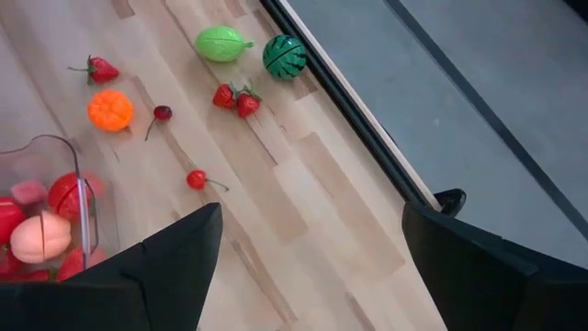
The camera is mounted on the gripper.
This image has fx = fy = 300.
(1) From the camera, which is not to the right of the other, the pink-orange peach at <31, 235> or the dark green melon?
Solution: The pink-orange peach
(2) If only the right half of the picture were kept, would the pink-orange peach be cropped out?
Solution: Yes
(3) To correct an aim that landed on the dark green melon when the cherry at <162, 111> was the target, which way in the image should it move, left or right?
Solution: Left
